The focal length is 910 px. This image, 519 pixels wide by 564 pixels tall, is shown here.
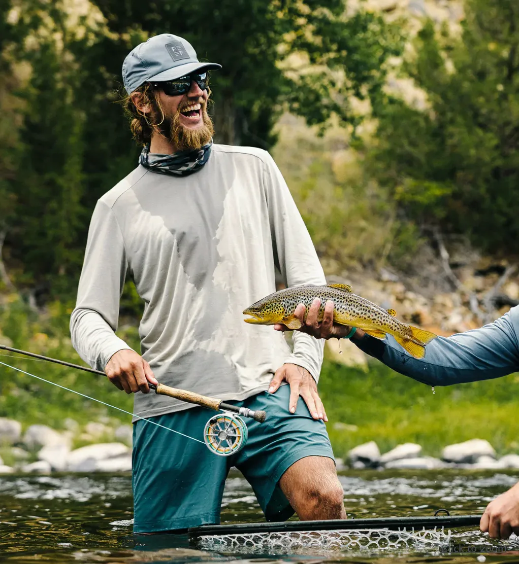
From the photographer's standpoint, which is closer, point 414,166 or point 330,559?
point 330,559

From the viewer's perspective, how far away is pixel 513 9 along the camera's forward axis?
26594 mm

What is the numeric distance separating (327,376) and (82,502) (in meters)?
9.69

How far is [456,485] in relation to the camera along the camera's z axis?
26.3 feet

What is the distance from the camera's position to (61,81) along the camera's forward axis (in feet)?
71.8

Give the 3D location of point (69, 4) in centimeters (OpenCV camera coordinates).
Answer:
(-548, -802, 2634)

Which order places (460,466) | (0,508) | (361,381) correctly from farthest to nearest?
(361,381) → (460,466) → (0,508)

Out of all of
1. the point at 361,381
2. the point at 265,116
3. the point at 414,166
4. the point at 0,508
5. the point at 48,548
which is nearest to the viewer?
the point at 48,548

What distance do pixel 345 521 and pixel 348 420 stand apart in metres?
10.2

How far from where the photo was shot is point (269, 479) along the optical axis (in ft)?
12.2

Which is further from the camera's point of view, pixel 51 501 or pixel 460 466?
pixel 460 466

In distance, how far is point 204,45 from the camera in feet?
58.5

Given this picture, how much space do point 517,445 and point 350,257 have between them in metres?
13.9

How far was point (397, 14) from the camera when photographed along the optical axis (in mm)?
39562

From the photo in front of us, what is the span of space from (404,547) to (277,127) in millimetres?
26419

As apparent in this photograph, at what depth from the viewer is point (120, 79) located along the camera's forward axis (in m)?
20.1

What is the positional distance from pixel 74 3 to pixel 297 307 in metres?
28.3

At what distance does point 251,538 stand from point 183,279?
1.12 meters

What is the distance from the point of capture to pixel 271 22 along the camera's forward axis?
57.8ft

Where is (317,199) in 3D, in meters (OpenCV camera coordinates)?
(1.50, -2.13, 23.53)

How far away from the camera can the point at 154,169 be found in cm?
405

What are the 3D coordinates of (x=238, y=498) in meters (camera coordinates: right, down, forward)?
(-0.16, 1.73, 7.30)

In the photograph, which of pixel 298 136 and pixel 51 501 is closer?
pixel 51 501
